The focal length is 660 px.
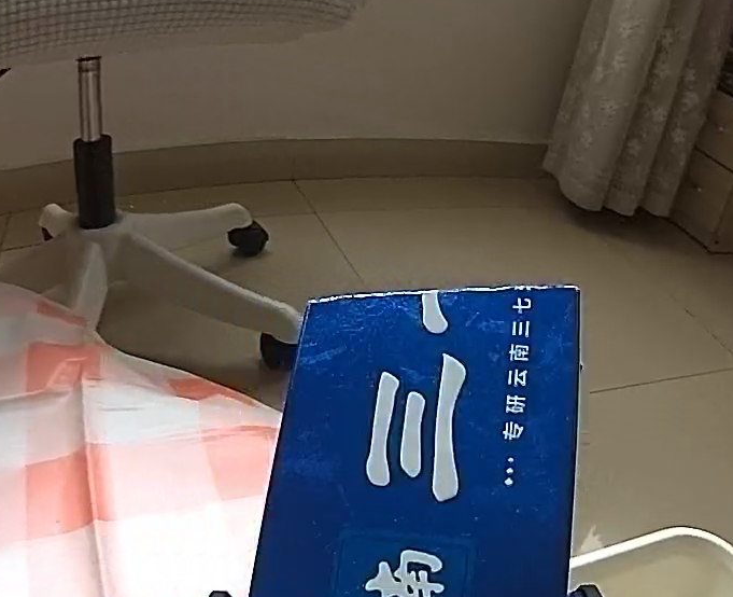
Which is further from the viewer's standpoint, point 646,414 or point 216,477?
point 646,414

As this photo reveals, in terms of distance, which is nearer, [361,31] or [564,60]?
[361,31]

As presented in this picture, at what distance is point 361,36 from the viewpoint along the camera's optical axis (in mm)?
1290

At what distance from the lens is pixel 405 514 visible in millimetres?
108

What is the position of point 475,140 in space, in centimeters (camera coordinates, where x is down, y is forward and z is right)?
(-37.0, 149.3, 24.3)

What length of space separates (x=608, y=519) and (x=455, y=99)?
40.03 inches

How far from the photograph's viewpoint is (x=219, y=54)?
1218 millimetres

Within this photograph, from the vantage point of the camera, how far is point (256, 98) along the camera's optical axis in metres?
1.29

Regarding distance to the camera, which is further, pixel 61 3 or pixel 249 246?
pixel 249 246

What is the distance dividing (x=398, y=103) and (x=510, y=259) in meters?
0.44

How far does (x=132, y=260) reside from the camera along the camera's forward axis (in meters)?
0.80

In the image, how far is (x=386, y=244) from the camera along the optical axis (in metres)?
1.18

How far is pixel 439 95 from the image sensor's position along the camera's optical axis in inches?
55.63

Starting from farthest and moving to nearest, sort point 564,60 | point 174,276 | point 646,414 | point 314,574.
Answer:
point 564,60 > point 646,414 > point 174,276 > point 314,574

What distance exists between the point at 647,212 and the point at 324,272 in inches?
35.48

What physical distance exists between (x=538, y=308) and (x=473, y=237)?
1.15 metres

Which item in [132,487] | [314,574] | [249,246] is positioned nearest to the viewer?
[314,574]

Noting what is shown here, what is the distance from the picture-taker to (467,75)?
4.616ft

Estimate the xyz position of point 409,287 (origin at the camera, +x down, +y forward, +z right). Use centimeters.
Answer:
(-1.9, 106.7, 6.8)

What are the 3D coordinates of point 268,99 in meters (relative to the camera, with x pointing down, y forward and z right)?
(-0.408, 1.301, -0.198)

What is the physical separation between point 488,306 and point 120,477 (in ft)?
0.92

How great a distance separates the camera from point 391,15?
1.28 metres

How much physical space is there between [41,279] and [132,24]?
42.8 centimetres
